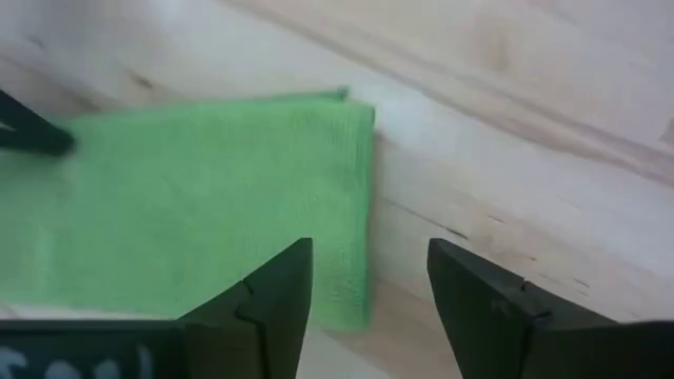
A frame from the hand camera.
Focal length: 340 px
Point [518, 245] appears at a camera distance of 138 mm.
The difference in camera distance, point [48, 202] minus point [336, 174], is 35 mm.
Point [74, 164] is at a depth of 184 mm.
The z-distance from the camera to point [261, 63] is 168 mm.
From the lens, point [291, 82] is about 164 mm away.
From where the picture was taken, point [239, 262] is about 162 mm away.
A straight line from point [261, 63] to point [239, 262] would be 97 mm long.
